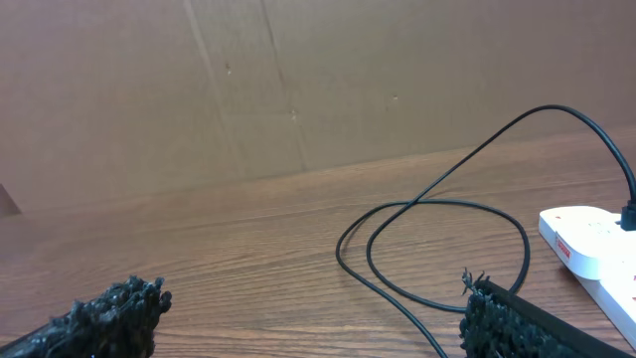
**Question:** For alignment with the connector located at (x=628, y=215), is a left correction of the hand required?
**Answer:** No.

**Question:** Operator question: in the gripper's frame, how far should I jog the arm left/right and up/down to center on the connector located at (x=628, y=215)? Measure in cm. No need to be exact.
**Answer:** right by 24 and down by 6

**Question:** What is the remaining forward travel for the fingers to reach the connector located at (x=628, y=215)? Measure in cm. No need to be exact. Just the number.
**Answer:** 14

